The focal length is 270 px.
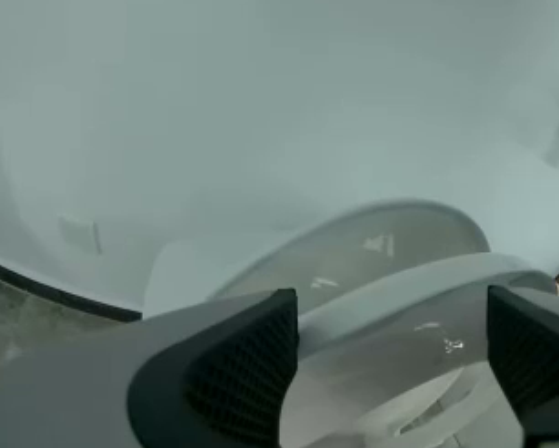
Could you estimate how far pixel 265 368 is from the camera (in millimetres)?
87

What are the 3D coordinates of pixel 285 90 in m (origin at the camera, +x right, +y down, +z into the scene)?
(0.000, -0.190, 0.380)

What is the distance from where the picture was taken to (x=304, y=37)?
0.324m

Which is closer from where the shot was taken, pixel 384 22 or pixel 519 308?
pixel 519 308

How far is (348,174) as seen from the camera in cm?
48.2

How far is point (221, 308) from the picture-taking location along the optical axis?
8.8 cm

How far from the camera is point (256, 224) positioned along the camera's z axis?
56.7 cm

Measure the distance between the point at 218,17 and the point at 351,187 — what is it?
354 millimetres

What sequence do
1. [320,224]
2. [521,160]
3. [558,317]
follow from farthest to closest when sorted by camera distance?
[521,160], [320,224], [558,317]

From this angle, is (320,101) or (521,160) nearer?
(320,101)

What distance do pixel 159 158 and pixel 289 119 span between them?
22.4cm

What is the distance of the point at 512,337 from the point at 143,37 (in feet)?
1.546

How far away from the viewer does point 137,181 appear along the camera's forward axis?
1.648ft

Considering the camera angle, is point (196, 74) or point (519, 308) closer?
point (519, 308)

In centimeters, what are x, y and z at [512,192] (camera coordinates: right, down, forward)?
(55.0, -4.8, 50.8)

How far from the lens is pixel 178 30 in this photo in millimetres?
329

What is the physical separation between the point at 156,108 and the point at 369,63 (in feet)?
1.076

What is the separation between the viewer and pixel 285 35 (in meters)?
0.325

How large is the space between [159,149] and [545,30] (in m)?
0.701

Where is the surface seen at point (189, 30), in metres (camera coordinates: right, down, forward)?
(-0.139, -0.242, 0.328)

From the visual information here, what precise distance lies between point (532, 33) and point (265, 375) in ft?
1.880

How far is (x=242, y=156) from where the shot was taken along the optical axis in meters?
0.462

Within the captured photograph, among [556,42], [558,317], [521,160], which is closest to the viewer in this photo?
[558,317]
